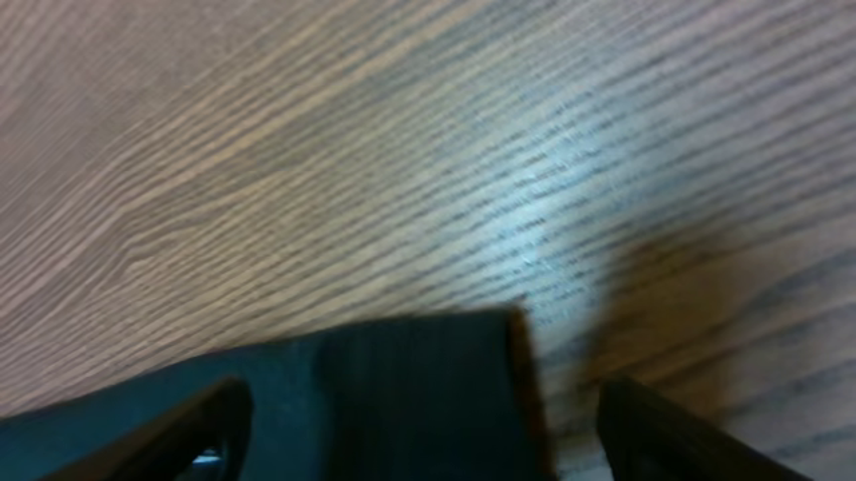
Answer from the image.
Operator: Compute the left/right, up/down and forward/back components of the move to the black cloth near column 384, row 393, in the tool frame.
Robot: 0.5 in to the left, then 0.9 in down, then 1.0 in forward.
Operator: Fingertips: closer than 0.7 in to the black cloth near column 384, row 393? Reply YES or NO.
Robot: NO.
